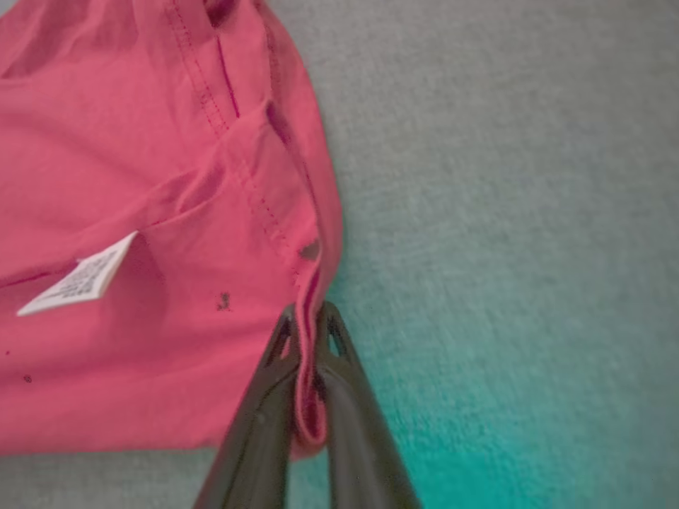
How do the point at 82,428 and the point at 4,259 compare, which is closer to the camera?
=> point at 82,428
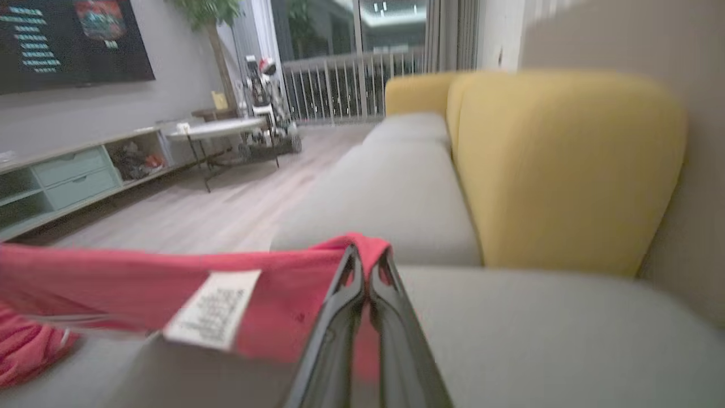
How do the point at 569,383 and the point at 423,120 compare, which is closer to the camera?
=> point at 569,383
